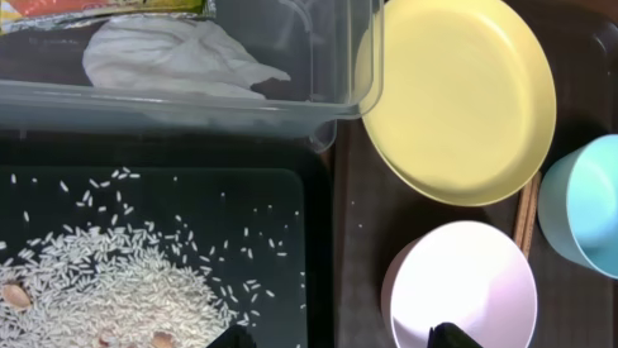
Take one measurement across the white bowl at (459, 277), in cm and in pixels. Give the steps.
Real size ≈ 11.9 cm
Edges: (382, 314), (535, 285)
Apparent size = √((535 − 382)² + (314 − 285)²) = 156 px
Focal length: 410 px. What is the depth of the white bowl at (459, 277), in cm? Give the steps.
Depth = focal length × real size ÷ apparent size = 410 × 11.9 ÷ 156 = 31.3 cm
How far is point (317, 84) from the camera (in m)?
0.313
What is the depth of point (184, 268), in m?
0.279
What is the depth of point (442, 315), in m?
0.332
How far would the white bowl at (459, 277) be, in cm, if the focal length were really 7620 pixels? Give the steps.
Depth = focal length × real size ÷ apparent size = 7620 × 11.9 ÷ 156 = 581.3 cm
